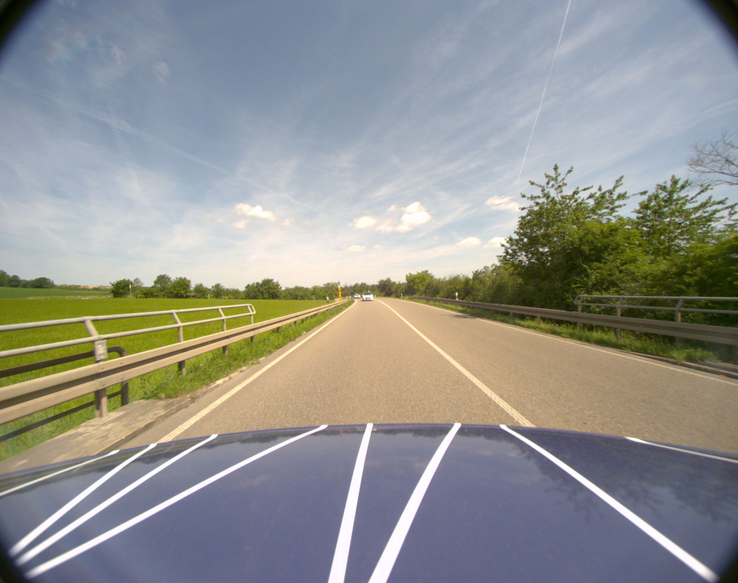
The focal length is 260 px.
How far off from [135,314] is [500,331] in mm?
39775

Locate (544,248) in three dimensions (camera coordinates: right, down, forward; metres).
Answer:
(8.35, -2.18, 12.43)

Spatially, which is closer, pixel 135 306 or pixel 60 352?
pixel 60 352

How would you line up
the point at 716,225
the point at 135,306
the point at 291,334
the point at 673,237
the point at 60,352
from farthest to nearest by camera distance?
1. the point at 135,306
2. the point at 60,352
3. the point at 673,237
4. the point at 716,225
5. the point at 291,334

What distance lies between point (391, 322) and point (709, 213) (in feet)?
49.5

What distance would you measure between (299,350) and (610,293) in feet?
39.0

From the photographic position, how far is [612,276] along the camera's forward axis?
974cm

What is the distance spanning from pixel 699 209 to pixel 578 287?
19.0 ft

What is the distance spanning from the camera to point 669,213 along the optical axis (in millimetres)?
12164

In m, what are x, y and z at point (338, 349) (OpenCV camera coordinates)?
(-0.93, 1.62, 7.60)

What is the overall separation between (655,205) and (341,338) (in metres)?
16.2

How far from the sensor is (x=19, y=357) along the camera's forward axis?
12.8m

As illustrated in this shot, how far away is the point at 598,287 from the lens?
10007 millimetres

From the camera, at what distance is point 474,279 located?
25.2 m

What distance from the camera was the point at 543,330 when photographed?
387 inches

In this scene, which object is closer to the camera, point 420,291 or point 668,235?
point 668,235

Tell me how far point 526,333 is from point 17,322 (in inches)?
1643

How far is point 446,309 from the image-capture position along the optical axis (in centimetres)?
2091

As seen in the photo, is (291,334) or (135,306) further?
(135,306)

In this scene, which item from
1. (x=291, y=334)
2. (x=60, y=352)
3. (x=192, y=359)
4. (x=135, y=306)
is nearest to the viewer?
(x=192, y=359)

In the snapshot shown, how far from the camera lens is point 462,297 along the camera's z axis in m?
25.7

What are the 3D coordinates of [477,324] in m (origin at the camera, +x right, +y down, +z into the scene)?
(5.11, 1.42, 12.34)

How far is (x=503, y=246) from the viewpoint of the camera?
16.1m
